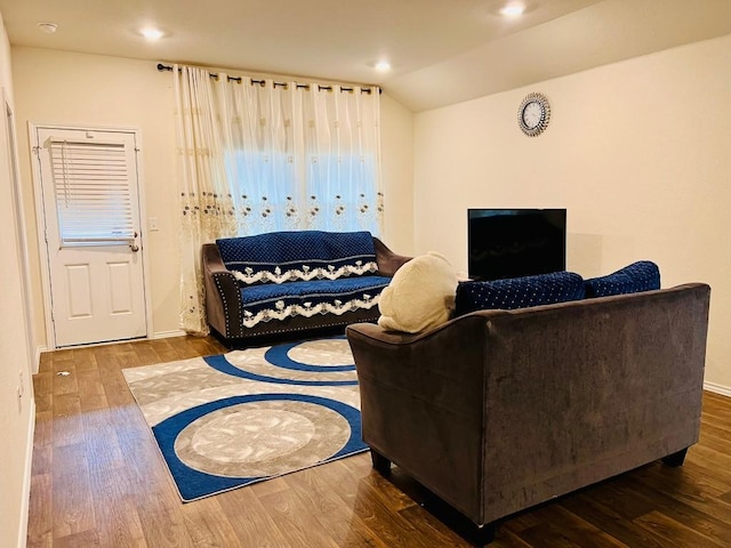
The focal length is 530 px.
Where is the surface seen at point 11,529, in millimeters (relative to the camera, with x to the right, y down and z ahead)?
(-1165, 841, 1762)

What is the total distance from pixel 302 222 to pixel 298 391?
2.56m

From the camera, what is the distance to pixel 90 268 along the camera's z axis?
4895mm

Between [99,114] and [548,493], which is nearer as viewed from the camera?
[548,493]

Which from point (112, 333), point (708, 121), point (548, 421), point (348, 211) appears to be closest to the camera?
point (548, 421)

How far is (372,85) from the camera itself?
6.08m

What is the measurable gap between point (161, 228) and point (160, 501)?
10.8ft

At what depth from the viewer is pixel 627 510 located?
2.21m

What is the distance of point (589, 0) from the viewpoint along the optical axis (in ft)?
11.6

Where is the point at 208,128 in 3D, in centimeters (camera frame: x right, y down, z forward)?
(-153, -142, 520)

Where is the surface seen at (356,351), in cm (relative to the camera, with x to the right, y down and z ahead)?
(-4, 36, 251)

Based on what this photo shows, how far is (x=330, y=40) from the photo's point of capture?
440cm

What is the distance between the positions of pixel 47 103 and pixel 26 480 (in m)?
3.48

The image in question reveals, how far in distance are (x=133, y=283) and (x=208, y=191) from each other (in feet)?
3.71

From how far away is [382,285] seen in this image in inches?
207

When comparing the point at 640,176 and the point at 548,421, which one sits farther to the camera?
the point at 640,176

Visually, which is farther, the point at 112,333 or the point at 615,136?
the point at 112,333

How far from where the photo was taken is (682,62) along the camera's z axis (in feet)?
12.0

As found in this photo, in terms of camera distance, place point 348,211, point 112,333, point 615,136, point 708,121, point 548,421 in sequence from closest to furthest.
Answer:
point 548,421 < point 708,121 < point 615,136 < point 112,333 < point 348,211

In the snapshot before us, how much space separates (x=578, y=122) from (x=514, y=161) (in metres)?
0.77

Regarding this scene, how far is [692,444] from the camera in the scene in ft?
8.31

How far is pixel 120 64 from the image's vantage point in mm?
4859

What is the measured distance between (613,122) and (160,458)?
12.9 feet
